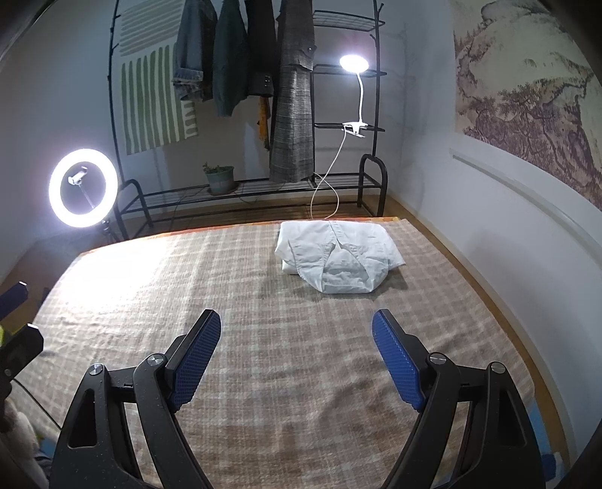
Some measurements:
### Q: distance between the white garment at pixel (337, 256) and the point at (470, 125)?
I'd say 90.1 cm.

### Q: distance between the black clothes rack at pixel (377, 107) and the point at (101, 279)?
I'd say 128.7 cm.

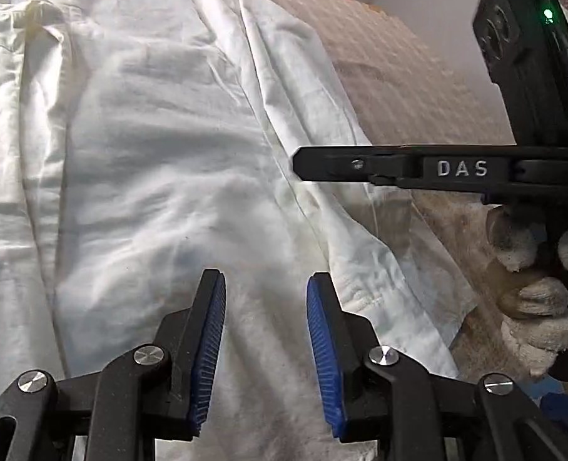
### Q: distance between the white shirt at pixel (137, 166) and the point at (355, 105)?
I'd say 24.7 cm.

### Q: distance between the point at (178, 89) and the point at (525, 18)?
I'd say 21.1 cm.

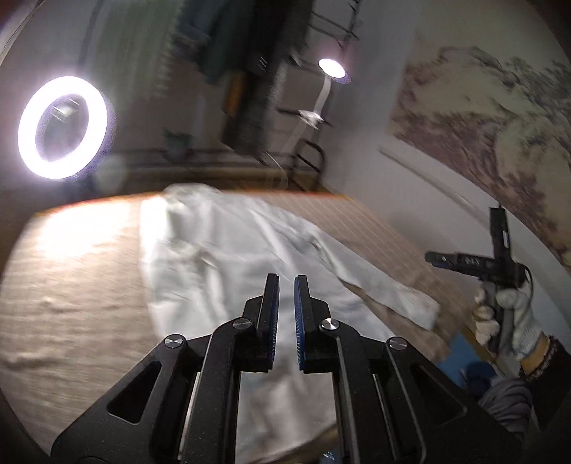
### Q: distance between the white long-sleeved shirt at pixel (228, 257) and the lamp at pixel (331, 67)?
I'd say 89.6 cm.

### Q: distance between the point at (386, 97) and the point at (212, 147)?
I'd say 119.8 cm.

